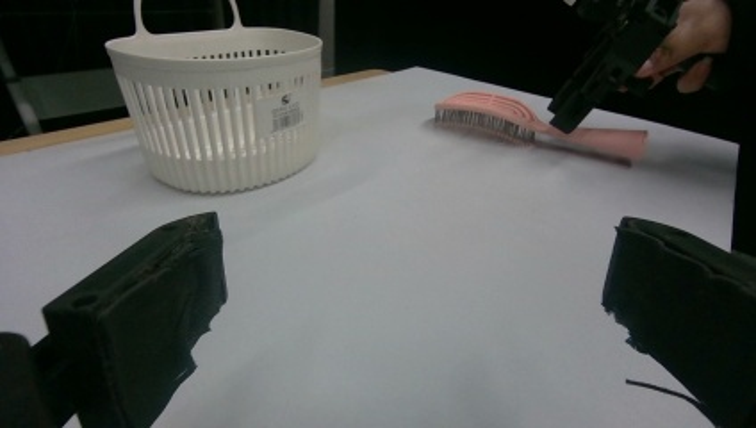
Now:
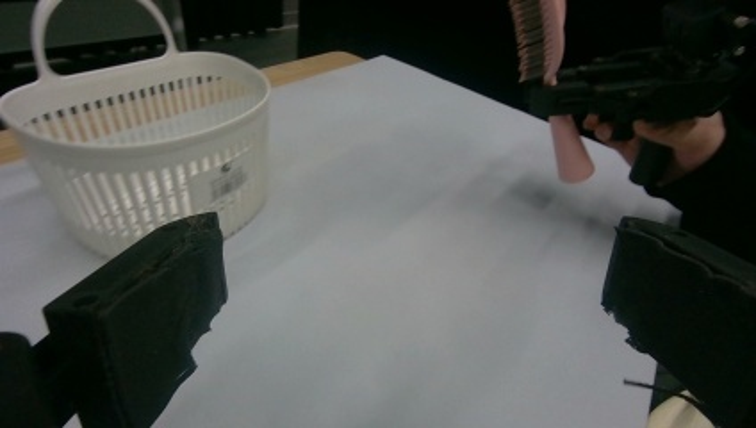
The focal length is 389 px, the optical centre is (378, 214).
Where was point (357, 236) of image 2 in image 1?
[402, 179]
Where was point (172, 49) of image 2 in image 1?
[238, 23]
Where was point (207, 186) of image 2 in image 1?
[270, 114]
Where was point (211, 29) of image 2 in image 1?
hidden
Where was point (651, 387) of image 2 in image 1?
hidden
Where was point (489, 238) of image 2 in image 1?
[532, 182]
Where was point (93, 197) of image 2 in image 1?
[175, 118]
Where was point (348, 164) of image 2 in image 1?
[390, 135]
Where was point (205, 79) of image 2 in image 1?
[264, 52]
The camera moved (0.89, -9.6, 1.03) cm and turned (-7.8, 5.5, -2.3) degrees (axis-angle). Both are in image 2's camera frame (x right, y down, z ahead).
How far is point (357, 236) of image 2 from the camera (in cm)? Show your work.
In image 1: (402, 179)
Lens distortion: small
Without the rotation = (402, 179) rotated by (7.8, -5.5, 2.3) degrees = (367, 125)
Parallax in y = 125 − 236 = -111 px
Pixels from centre = 125 − 214 = -89 px
Depth = (focal length × move down − pixels from centre × move ahead) ÷ parallax = (389 × (-9.6) − (-89) × 1.03) ÷ (-111) = (-3734.4 − (-91.67)) ÷ (-111) = -3642.73 ÷ (-111) = 32.8 cm
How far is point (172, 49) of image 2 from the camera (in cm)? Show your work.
In image 1: (238, 23)
Lens distortion: small
Without the rotation = (238, 23) rotated by (7.8, -5.5, 2.3) degrees = (190, -65)
Parallax in y = -65 − 49 = -114 px
Pixels from centre = -65 − 214 = -279 px
Depth = (focal length × move down − pixels from centre × move ahead) ÷ parallax = (389 × (-9.6) − (-279) × 1.03) ÷ (-114) = (-3734.4 − (-287.37)) ÷ (-114) = -3447.03 ÷ (-114) = 30.2 cm
